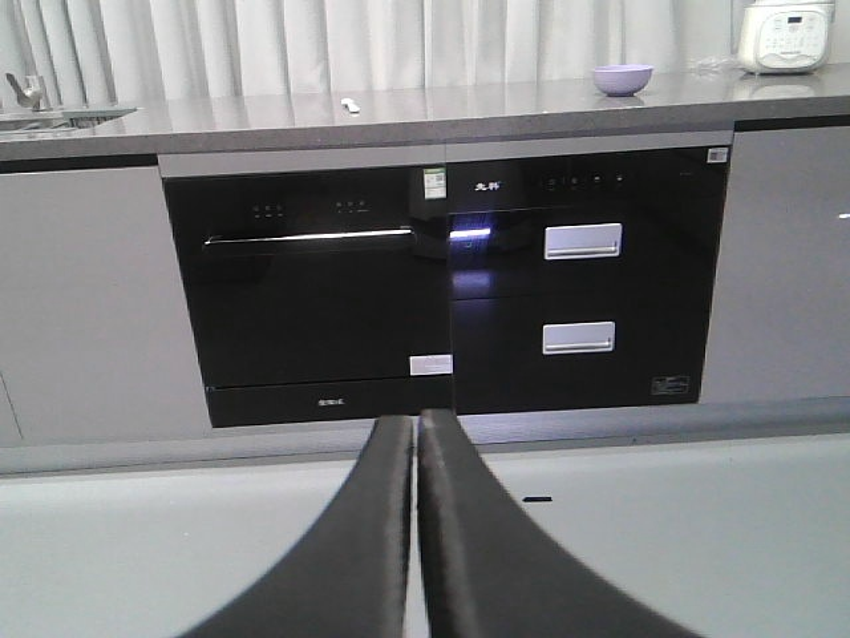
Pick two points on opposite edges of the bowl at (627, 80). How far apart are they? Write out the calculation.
Real span ≈ 12.0 cm
Edge pixels: (594, 80), (648, 80)
Span in pixels = 648 − 594 = 54 px
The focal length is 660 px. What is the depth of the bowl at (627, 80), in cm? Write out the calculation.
Distance = focal length × real span / span in pixels = 660 × 12.0 / 54 = 146.7 cm
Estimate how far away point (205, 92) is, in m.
1.909
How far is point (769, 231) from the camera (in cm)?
141.8
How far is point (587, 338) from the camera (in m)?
1.505
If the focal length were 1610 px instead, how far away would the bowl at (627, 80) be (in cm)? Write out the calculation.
Distance = focal length × real span / span in pixels = 1610 × 12.0 / 54 = 357.8 cm
